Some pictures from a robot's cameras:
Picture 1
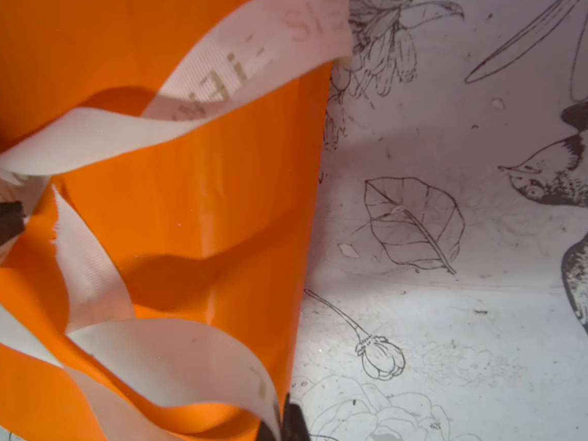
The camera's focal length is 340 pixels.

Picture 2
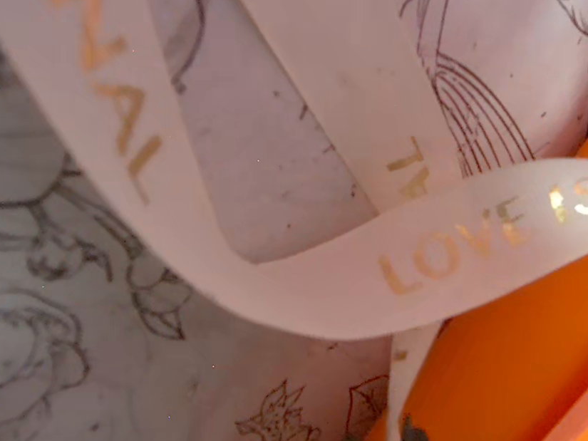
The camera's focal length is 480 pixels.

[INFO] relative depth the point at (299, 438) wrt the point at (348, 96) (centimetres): 3.8
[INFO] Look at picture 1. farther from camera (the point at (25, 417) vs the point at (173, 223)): point at (25, 417)
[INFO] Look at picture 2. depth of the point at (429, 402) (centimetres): 12.1
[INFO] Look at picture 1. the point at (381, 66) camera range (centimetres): 13.6
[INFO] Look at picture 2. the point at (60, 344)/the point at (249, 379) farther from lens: point at (249, 379)
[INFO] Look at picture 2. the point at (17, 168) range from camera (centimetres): 7.2
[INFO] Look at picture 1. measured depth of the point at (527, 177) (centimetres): 13.5
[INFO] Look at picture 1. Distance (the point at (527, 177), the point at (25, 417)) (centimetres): 24.9
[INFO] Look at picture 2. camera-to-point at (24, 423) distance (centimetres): 8.8
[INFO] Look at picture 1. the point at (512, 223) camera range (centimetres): 13.9
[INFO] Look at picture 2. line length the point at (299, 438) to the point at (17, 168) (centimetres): 9.7
